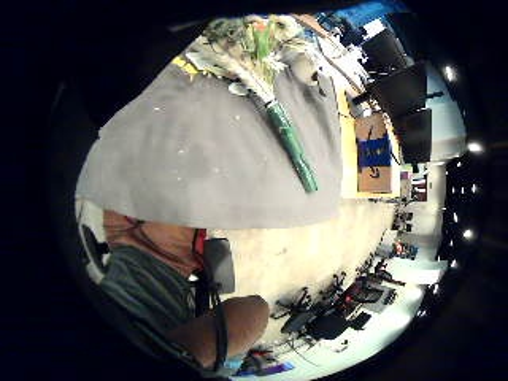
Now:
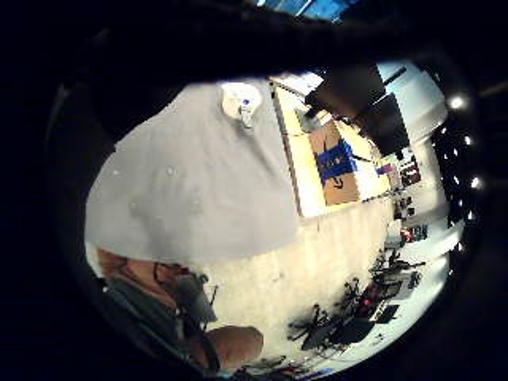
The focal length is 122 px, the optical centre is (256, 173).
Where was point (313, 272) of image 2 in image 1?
[312, 254]
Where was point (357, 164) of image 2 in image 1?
[392, 161]
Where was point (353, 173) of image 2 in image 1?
[390, 168]
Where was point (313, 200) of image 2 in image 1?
[349, 183]
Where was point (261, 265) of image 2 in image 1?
[268, 237]
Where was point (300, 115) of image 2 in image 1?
[349, 98]
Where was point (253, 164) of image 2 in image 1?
[317, 132]
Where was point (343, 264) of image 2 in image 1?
[338, 255]
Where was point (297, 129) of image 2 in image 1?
[346, 111]
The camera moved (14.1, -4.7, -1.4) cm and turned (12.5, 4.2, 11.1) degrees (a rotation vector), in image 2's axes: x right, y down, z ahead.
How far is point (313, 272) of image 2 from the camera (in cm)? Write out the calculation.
Same point in image 1: (312, 254)
Lens distortion: too large to triangulate
Estimated depth ≈ 109.1 cm
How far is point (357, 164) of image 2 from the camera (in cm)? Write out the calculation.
Same point in image 1: (392, 161)
Lens distortion: too large to triangulate
Estimated depth ≈ 41.1 cm
